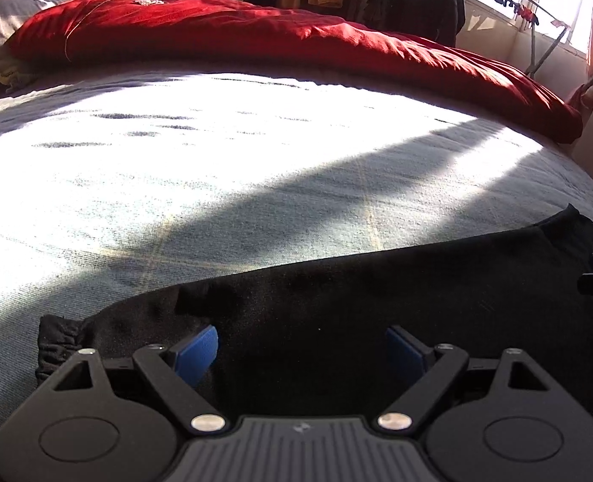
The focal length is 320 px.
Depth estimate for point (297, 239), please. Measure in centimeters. 22.8 centimeters.
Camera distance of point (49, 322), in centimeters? 10.7 centimeters.
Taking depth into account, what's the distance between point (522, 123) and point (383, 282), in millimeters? 919 millimeters.
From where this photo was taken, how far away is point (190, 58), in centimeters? 57.9 centimeters.
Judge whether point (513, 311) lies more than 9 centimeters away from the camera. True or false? True.
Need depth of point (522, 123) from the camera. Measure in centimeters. 73.6 centimeters.
